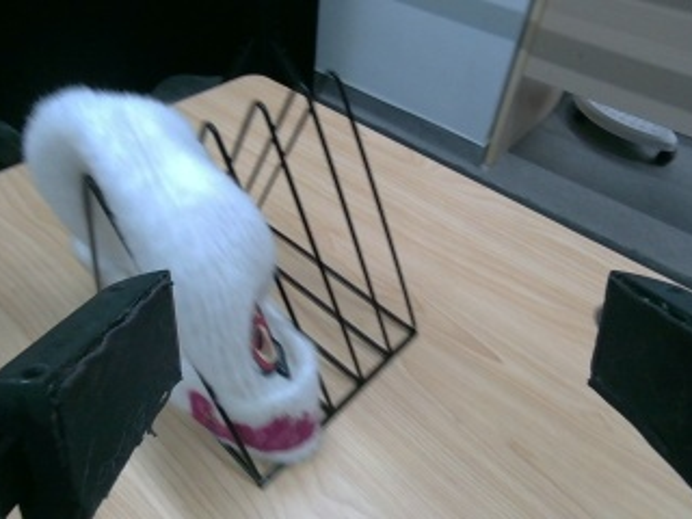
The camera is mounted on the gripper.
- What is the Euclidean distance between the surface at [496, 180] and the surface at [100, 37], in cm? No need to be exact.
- roughly 128 centimetres
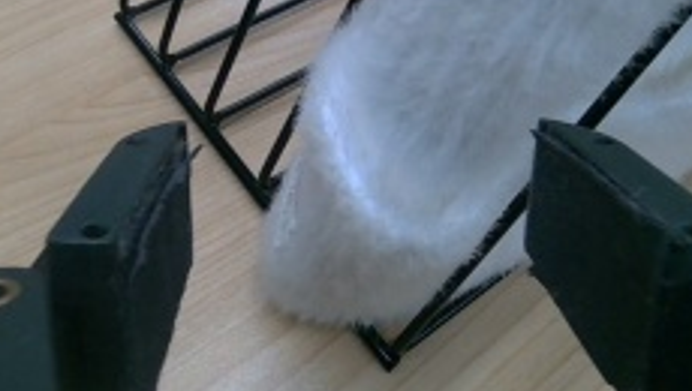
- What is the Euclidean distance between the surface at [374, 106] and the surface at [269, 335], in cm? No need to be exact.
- roughly 8 centimetres
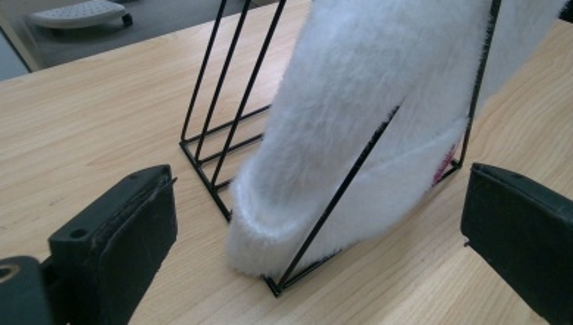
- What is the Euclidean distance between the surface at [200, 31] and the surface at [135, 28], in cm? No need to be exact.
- roughly 143 centimetres
